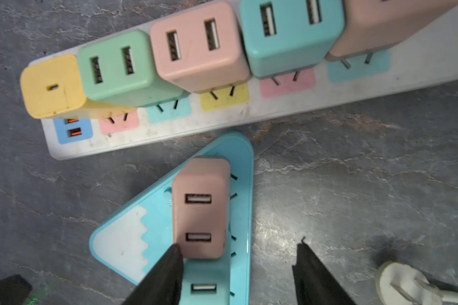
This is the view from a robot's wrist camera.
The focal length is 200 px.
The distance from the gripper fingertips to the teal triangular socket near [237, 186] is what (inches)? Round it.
2 inches.

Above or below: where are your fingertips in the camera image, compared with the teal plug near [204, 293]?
Above.

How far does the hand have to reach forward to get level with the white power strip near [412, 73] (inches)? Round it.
2 inches.

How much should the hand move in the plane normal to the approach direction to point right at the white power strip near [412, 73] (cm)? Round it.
10 centimeters right and 7 centimeters up.

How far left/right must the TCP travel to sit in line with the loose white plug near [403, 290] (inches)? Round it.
4 inches right.

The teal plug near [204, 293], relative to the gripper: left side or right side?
Left.

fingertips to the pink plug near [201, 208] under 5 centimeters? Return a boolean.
True

